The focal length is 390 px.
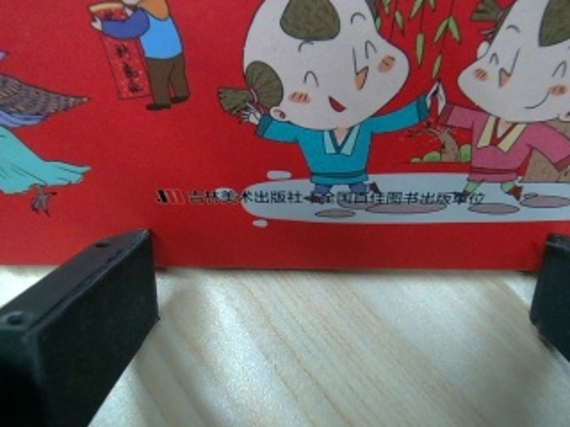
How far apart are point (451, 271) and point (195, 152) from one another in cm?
7.0

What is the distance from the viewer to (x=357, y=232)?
0.261ft

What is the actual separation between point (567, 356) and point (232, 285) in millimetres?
71

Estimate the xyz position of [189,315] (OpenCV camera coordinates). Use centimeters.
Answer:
(-2.3, 2.5, 9.6)

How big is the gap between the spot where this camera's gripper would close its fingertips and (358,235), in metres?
0.032

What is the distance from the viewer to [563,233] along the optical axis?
0.075 m

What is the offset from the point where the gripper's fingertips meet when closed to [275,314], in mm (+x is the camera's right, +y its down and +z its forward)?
(-17, 18, -17)

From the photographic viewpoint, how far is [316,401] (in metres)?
0.086

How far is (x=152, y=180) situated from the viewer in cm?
7.6

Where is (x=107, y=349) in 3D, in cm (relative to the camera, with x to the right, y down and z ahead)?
(-3.0, 2.3, 6.8)

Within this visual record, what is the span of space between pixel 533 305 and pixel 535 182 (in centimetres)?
3.4

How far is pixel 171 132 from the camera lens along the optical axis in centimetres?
7.0

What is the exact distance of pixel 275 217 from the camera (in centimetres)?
7.9

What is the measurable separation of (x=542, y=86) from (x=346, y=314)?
63 millimetres

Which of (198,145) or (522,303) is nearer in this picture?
(198,145)

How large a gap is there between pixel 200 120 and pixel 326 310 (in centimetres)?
5.4

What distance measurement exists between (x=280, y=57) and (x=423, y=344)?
0.233ft

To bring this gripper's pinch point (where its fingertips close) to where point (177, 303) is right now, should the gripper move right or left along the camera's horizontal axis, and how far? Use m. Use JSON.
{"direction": "left", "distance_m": 0.040}

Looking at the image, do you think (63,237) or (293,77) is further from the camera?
(63,237)

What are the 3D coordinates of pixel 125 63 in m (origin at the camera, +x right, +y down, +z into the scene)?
(-0.026, -0.024, 0.063)

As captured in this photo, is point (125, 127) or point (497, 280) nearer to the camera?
point (125, 127)

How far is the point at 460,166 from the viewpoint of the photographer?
0.225 ft

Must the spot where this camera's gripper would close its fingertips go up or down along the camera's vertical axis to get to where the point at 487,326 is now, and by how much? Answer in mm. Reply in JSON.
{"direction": "down", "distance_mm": 21}

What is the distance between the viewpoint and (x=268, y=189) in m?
0.075

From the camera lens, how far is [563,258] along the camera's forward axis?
71 mm
